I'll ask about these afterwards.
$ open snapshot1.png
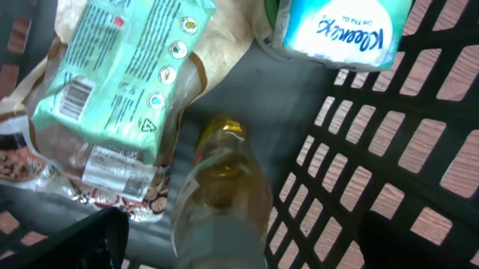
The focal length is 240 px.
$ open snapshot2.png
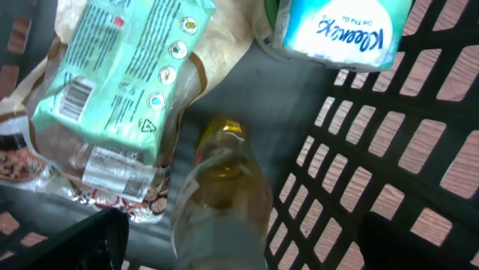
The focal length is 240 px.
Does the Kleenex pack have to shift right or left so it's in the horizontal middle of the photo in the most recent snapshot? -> Left
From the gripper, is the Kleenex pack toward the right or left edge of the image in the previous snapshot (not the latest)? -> Right
